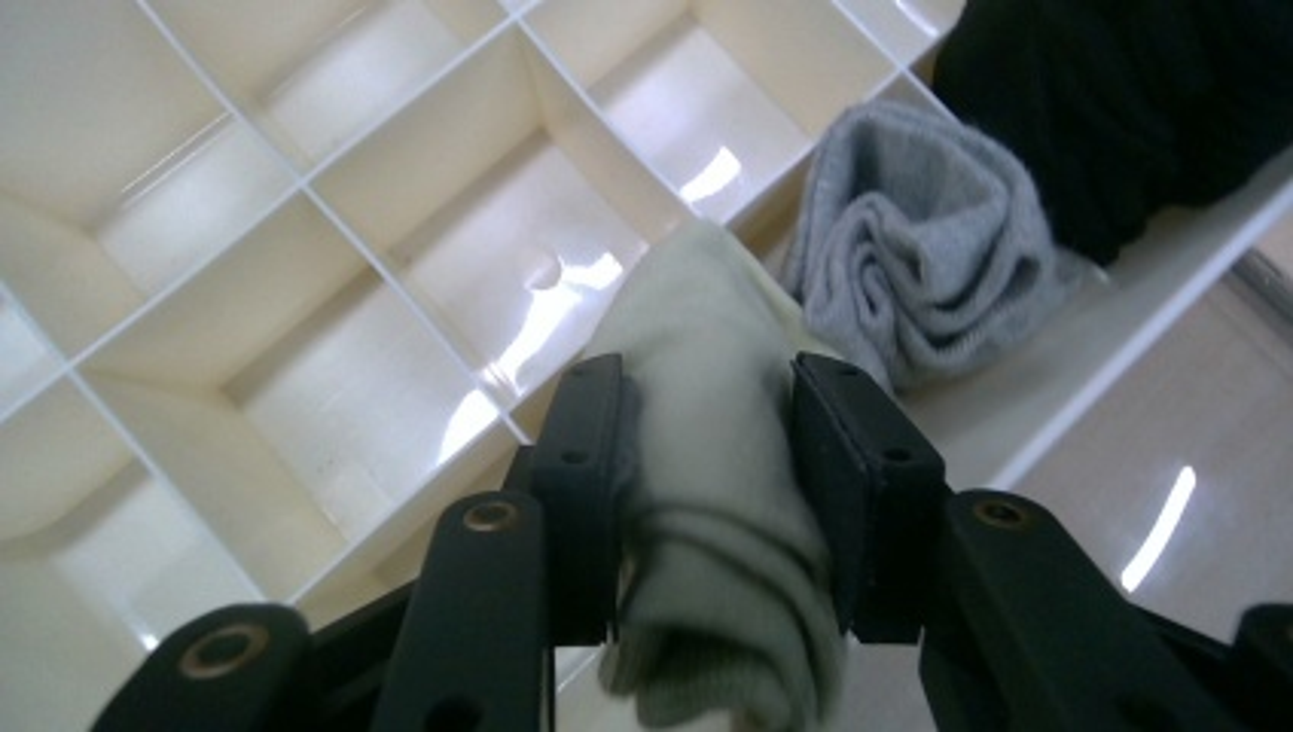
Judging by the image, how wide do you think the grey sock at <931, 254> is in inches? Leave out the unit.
2.1
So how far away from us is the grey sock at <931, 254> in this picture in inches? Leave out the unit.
4.4
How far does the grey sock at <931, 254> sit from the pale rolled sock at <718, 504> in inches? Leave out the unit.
2.4
